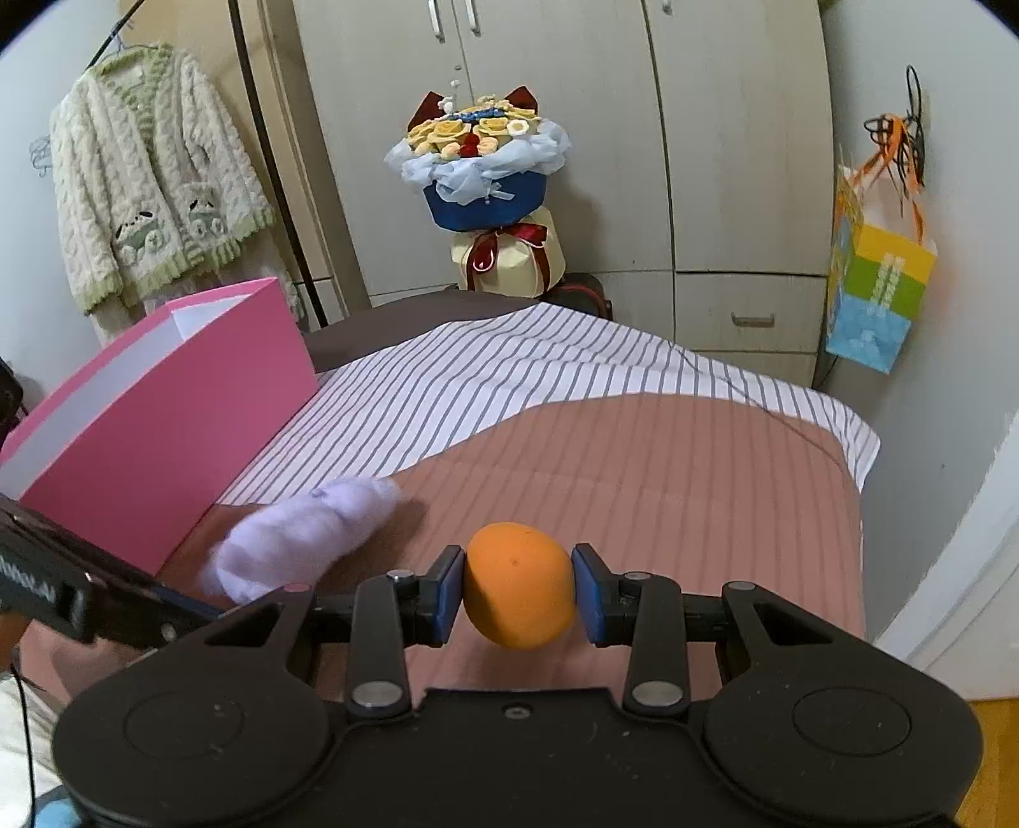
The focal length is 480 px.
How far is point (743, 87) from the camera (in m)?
0.61
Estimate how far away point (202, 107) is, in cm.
74.7
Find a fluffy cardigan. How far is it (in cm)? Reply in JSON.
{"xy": [160, 193], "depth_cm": 74.8}
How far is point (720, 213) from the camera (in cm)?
79.6
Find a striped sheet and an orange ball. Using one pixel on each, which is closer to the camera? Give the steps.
Striped sheet: pixel (398, 406), depth: about 34.8 cm
Orange ball: pixel (518, 579), depth: about 12.4 cm
Comparison: 12.4 < 34.8
Closer to the camera: orange ball
